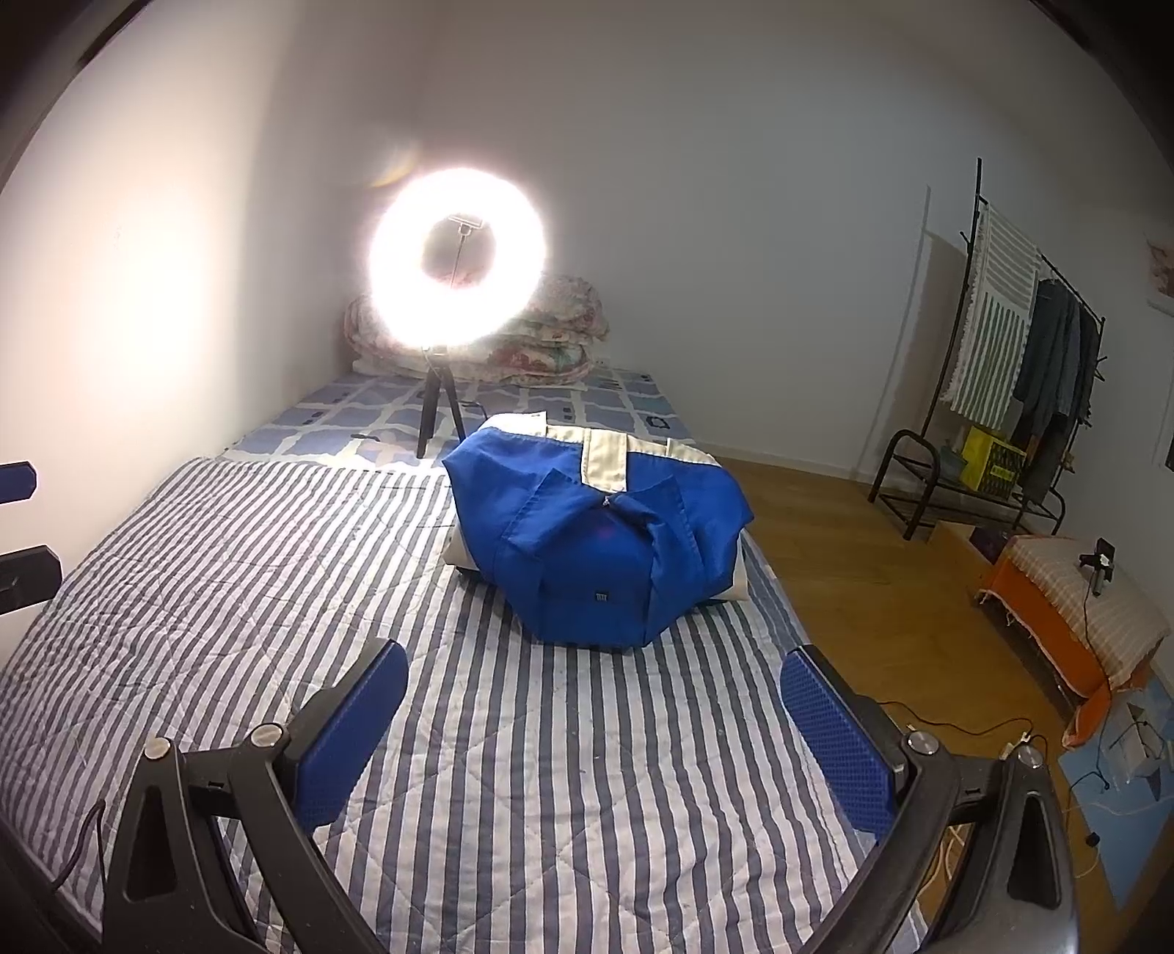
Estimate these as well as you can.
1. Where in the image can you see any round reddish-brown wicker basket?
No round reddish-brown wicker basket in view, so I can't say.
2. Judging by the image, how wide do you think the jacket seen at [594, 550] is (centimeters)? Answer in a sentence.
The breadth of the jacket seen at [594, 550] is about 29.0 cm.
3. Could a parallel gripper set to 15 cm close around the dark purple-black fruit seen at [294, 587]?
I can't tell, because I don't see any dark purple-black fruit.
